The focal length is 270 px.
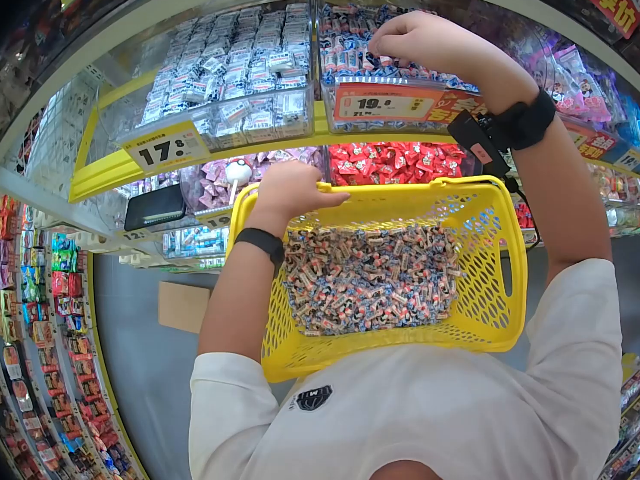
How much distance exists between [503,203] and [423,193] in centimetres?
15.5

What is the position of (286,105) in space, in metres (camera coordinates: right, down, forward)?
(-0.038, -0.142, 0.253)

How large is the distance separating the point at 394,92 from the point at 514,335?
42.3 centimetres

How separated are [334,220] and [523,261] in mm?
361

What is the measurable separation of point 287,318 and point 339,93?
47.1 cm

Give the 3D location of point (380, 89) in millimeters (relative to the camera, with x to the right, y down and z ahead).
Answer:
(50, -134, 203)

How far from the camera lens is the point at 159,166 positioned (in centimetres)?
27.0

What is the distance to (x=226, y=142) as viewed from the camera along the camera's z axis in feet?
0.947

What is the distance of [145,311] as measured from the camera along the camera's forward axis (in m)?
1.255

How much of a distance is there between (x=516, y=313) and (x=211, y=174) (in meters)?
0.610

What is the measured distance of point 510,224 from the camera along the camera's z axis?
37.5cm

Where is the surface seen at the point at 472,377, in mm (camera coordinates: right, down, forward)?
(142, 130, 194)

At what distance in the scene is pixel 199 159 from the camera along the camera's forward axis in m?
0.274

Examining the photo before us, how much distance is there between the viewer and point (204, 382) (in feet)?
0.763

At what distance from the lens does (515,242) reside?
0.370 metres

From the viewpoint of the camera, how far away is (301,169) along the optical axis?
0.376 metres

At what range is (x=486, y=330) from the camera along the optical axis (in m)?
0.418
